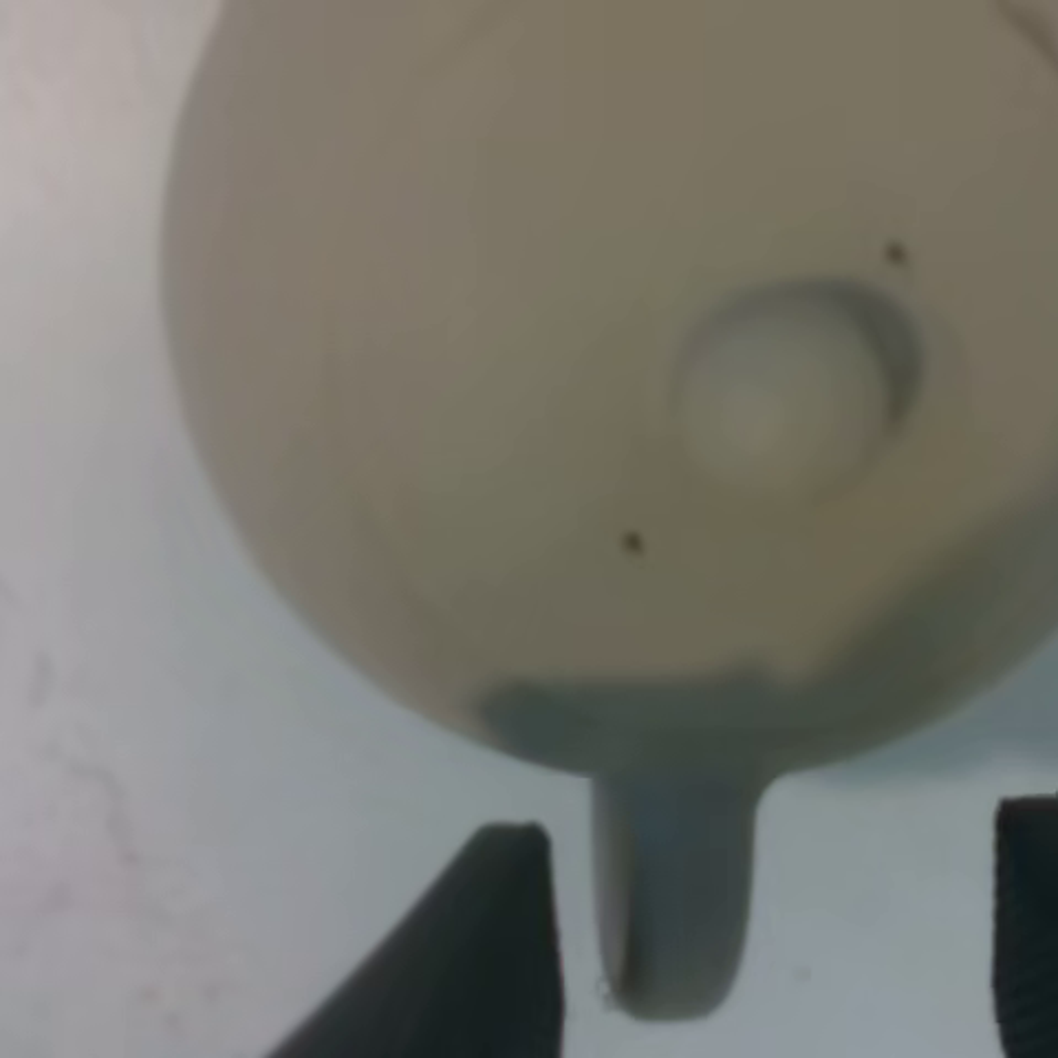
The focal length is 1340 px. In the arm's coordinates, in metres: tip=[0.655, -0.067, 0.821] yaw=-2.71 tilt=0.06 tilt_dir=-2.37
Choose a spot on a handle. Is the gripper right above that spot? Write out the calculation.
Handle: pixel (673, 836)
Where the gripper would land: (687, 594)
Gap right in the picture ≈ -0.007 m
Gap up in the picture ≈ 0.007 m, after correcting for the viewing angle (in raw pixels, the point is below the landing spot)
Picture right, in the arm's axes = (cos(yaw), sin(yaw)) = (cos(-2.71), sin(-2.71)) = (-0.908, -0.418)
Picture up, in the arm's axes = (-sin(yaw), cos(yaw)) = (0.418, -0.908)
Move = gap right × picture right + gap up × picture up = -0.007 × (-0.908, -0.418) + 0.007 × (0.418, -0.908) = (0.009, -0.003) m
New position = tip + move = (0.655, -0.067) + (0.009, -0.003) = (0.664, -0.070) m
Length of the move = √(0.009² + (-0.003)²) = 0.009 m
Lined up (within 0.02 m)? 0.009 < 0.02, so yes
